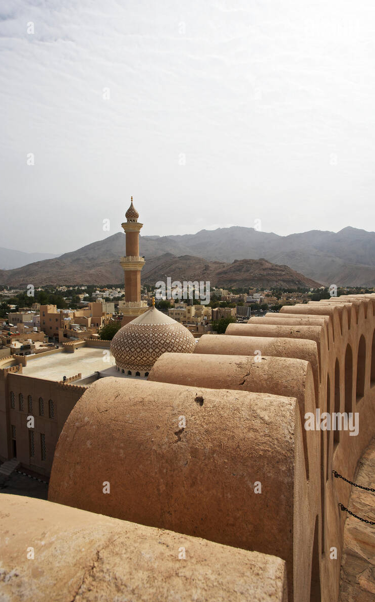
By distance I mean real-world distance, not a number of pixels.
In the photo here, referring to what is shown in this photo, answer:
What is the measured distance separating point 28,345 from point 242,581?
84.9 feet

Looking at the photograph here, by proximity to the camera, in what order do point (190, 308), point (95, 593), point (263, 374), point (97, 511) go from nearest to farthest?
point (95, 593) → point (97, 511) → point (263, 374) → point (190, 308)

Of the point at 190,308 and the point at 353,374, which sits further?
the point at 190,308

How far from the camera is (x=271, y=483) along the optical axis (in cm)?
214

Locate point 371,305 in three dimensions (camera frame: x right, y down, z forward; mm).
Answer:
(5602, 163, 11544)

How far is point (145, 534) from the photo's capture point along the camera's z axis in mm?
1769

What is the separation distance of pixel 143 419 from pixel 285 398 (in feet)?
3.37

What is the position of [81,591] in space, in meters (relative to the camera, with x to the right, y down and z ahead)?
(-0.40, 1.10, 1.38)

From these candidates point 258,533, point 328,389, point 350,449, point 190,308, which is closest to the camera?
point 258,533

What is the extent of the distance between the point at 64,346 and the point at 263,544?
19.8m

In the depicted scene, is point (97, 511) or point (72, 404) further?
point (72, 404)

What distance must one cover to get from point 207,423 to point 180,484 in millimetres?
413

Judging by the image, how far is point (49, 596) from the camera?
136 cm

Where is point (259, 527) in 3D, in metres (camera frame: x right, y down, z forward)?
(0.41, 1.30, 2.12)

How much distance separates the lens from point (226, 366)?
13.0ft

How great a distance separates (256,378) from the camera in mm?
3673

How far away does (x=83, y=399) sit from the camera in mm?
3103

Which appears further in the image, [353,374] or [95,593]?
[353,374]

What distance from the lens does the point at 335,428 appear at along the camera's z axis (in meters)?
7.51

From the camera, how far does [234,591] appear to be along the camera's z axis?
1.41m

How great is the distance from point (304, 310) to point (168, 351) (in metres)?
6.20

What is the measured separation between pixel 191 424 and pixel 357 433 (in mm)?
8157

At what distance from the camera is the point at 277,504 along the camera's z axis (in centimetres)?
210
